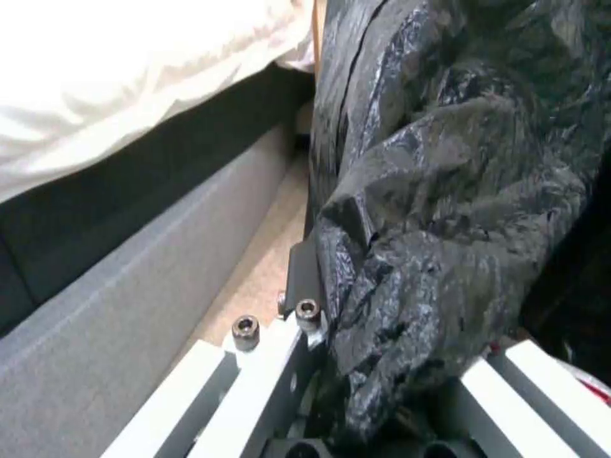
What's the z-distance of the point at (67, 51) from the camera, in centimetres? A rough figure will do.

32

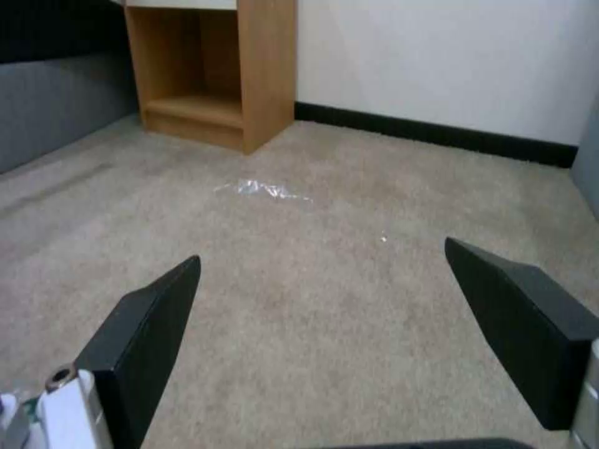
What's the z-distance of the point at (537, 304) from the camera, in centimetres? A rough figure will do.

8

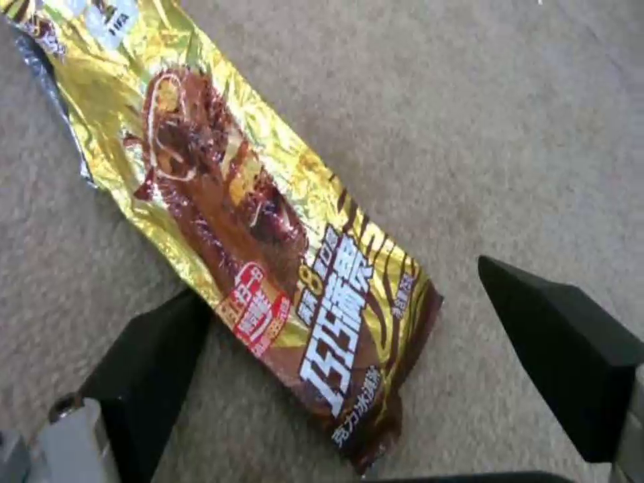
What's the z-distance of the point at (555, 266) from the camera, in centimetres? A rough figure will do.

19

